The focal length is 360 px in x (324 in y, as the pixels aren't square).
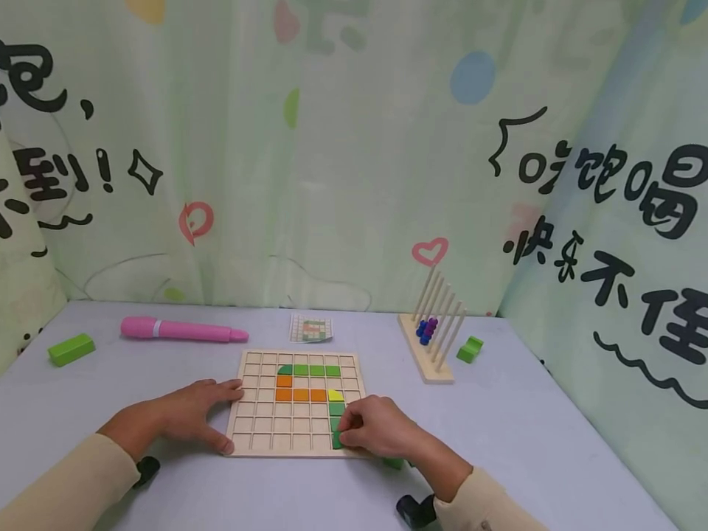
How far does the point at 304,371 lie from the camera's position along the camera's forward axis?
2.150 feet

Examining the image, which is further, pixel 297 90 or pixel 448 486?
pixel 297 90

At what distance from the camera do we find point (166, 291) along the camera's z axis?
728 millimetres

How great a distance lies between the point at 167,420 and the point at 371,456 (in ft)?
0.96

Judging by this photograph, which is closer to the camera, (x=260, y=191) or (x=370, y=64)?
(x=370, y=64)

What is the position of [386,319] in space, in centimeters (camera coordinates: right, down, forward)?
(7.3, 13.9, 83.6)

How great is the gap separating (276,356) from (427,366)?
0.29 metres

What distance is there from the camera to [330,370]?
66.8 centimetres

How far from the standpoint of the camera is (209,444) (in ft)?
1.58

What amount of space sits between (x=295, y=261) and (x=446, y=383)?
406 mm

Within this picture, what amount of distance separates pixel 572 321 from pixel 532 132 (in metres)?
0.41

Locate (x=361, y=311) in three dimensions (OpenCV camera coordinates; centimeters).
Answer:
(1.7, 12.0, 85.2)

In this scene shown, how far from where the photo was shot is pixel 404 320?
839mm

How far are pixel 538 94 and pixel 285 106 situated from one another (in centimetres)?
44.9

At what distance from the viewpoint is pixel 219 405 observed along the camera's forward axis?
557 millimetres

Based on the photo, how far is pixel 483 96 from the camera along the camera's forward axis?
64.8 cm

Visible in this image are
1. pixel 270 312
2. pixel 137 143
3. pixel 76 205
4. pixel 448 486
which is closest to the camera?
pixel 448 486

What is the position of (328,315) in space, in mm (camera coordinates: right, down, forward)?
(-58, 127, 820)

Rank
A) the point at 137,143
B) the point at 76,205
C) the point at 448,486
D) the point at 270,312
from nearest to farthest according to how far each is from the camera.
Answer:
the point at 448,486 < the point at 137,143 < the point at 76,205 < the point at 270,312

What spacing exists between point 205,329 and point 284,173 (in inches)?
14.40

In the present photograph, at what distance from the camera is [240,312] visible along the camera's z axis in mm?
781

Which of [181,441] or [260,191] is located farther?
[260,191]

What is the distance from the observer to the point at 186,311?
738 mm
